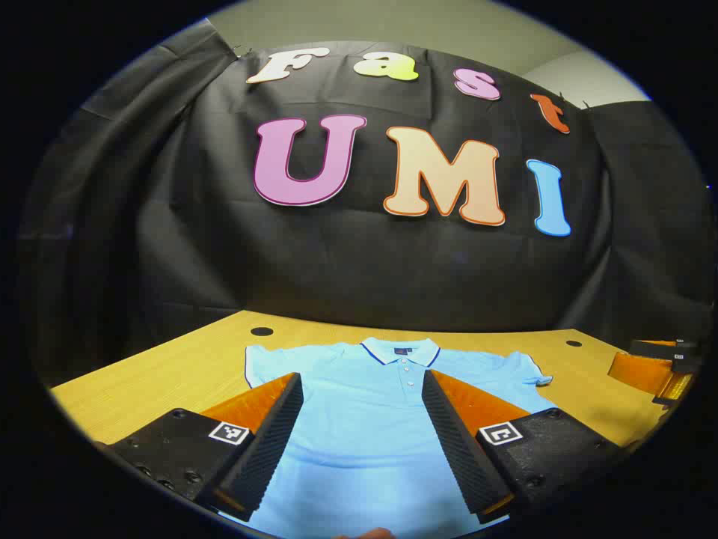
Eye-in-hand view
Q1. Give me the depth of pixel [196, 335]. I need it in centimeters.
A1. Roughly 42.2 cm from the viewpoint.

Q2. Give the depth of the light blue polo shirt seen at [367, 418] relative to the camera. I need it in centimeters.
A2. It's 24.0 cm away.

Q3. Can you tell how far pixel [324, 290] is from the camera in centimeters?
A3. I'd say 60.9 cm.

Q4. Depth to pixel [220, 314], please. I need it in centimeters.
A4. Close to 62.2 cm.

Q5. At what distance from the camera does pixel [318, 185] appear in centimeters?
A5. Approximately 57.2 cm.

